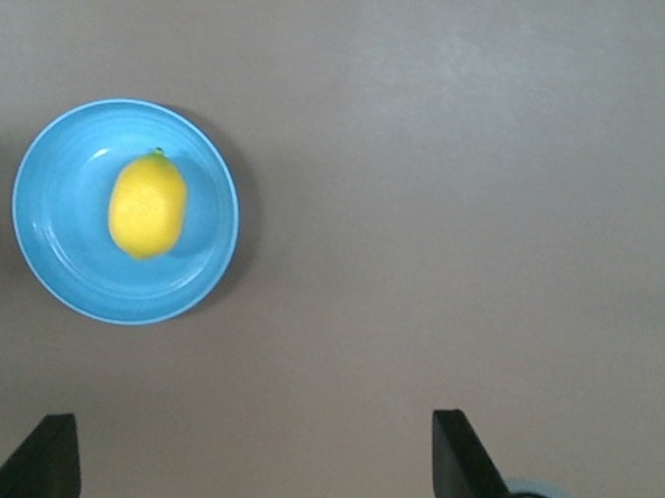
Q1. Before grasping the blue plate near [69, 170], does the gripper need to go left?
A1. yes

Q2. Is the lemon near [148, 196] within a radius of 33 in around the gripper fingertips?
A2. yes

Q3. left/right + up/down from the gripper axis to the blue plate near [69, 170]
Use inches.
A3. Move the gripper 7.3 in left and 1.7 in up.

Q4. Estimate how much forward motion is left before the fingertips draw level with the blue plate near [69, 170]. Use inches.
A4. I'd say 14.8 in.

